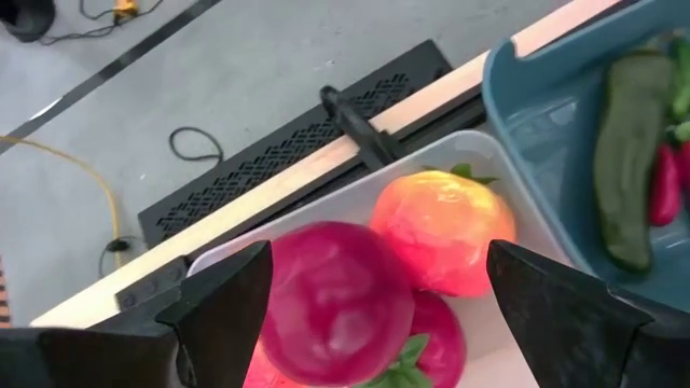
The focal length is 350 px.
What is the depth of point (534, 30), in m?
0.241
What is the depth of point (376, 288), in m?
0.131
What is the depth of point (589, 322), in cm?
6.7
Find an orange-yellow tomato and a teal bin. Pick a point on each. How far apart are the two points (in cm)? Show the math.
Orange-yellow tomato: pixel (439, 216), depth ≈ 16.0 cm
Teal bin: pixel (542, 92), depth ≈ 22.1 cm
Offset across the image ≈ 11.2 cm
Depth offset = 22.1 - 16.0 = 6.1 cm
Total distance = √(offset across the image² + depth offset²) = √(11.2² + 6.1²) = 12.8 cm
